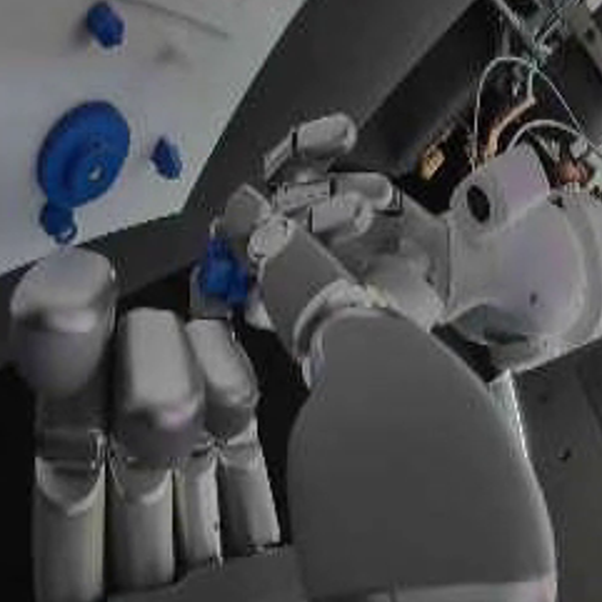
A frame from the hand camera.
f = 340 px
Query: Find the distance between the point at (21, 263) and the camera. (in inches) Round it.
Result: about 7 in
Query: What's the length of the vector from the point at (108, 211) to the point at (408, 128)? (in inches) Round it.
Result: about 51 in
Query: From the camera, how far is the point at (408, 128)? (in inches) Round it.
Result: about 51 in
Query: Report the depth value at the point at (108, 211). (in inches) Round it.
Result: about 9 in
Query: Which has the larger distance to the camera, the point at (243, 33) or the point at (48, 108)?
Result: the point at (243, 33)
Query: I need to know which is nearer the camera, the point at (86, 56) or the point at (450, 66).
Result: the point at (86, 56)
